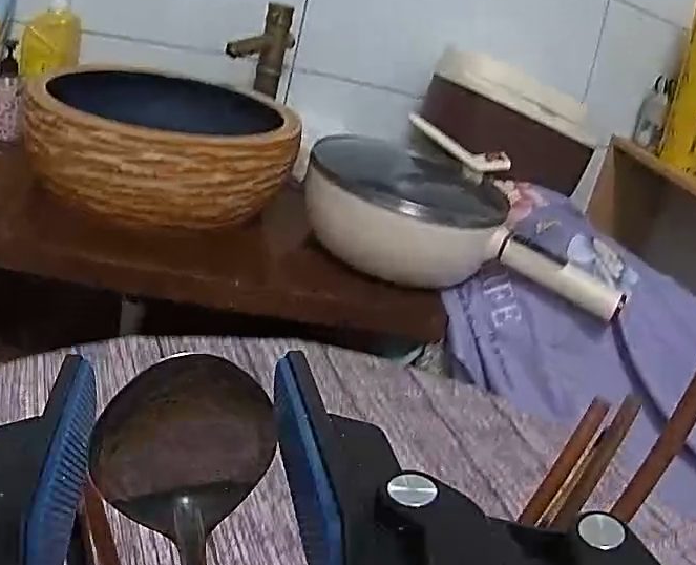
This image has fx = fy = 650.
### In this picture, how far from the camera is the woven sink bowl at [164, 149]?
It's roughly 684 mm from the lens.

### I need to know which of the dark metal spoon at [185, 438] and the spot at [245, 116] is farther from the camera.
The farther one is the spot at [245, 116].

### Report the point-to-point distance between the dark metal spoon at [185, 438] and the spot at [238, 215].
That's roughly 709 mm.

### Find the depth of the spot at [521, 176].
Approximately 998 mm.

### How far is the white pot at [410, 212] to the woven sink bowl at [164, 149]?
Roughly 296 mm in a straight line.

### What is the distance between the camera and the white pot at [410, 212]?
Depth: 761 mm.

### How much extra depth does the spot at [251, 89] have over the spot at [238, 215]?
By about 271 mm.

